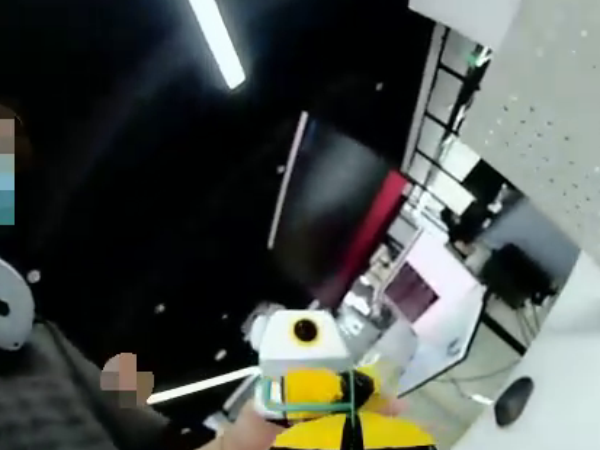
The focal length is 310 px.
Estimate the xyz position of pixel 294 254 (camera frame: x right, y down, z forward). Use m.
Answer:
(-0.020, 0.101, 1.047)

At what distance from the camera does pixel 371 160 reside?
698mm

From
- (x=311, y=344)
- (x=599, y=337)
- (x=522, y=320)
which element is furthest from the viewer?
(x=522, y=320)

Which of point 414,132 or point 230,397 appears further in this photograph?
point 230,397

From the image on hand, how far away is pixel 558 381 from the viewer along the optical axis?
0.30 meters

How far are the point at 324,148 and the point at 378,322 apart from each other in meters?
4.75

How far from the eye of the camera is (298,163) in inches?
33.97

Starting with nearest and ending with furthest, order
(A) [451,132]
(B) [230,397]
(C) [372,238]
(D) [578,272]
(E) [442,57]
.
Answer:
1. (D) [578,272]
2. (C) [372,238]
3. (E) [442,57]
4. (A) [451,132]
5. (B) [230,397]

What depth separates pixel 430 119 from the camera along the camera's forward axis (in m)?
4.43

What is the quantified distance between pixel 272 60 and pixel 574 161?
236.8 centimetres

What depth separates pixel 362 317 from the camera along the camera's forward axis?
16.849 ft

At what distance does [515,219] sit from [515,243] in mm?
255

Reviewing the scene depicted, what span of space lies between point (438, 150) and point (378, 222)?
4.78m

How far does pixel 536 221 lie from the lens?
1.81m

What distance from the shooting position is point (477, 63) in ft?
9.63

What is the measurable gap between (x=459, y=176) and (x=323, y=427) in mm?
5599

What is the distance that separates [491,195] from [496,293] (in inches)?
38.05

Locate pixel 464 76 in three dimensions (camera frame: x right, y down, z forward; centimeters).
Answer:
(199.6, -203.5, 325.9)

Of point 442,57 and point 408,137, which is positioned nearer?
point 442,57

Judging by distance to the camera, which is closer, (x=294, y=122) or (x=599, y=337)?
(x=599, y=337)

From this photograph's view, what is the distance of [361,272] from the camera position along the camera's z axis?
886 millimetres

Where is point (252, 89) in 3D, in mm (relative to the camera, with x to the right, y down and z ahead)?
(-412, -1091, 2288)

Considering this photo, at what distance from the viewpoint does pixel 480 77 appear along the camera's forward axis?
306.9 cm
